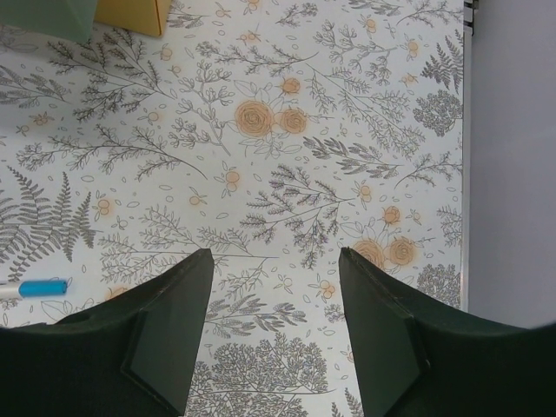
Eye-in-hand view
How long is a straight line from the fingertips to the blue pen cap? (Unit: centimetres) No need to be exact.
22

